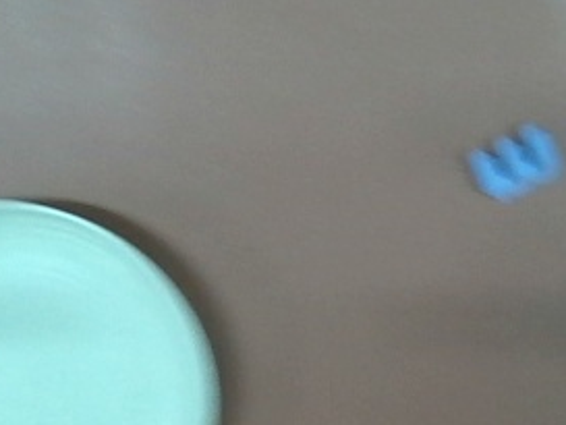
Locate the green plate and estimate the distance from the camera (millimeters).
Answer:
(19, 378), 435 millimeters

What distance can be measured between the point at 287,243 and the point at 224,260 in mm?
34

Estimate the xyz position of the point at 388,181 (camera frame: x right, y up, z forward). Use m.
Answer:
(0.054, 0.015, 0.411)

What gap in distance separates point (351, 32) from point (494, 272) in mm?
142

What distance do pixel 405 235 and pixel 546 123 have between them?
0.089m

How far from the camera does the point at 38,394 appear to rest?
0.436 metres

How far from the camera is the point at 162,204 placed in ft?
1.376

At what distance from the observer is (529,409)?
1.397 feet

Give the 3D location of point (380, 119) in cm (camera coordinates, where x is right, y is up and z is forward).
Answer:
(4.9, 4.5, 40.6)

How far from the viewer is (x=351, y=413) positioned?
431mm

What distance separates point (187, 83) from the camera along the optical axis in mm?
409

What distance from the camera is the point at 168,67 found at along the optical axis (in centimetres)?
40.9

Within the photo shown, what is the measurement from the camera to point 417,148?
40.7cm

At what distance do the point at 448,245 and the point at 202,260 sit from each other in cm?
12.8

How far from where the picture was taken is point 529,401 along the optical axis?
16.73 inches
